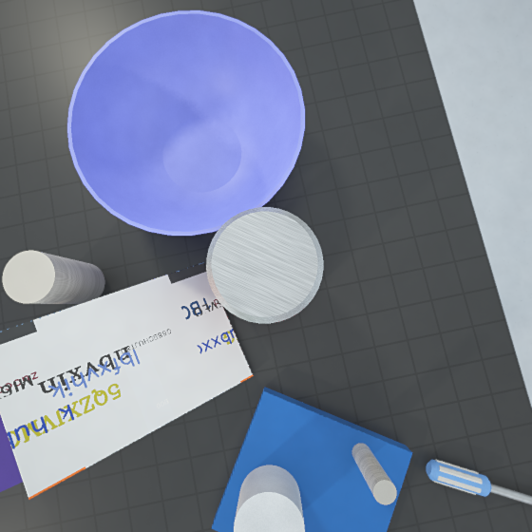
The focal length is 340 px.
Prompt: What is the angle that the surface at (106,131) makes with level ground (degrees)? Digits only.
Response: 57

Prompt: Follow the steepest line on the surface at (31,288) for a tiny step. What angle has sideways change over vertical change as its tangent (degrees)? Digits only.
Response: 90

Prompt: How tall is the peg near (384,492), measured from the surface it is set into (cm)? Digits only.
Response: 6.2

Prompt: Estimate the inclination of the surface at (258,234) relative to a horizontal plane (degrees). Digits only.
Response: 0

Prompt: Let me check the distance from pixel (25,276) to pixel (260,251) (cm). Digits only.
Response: 17.8

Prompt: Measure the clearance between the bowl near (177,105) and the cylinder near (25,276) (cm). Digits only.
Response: 5.3

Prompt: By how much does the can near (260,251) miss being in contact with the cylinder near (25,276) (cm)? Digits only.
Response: 11.7

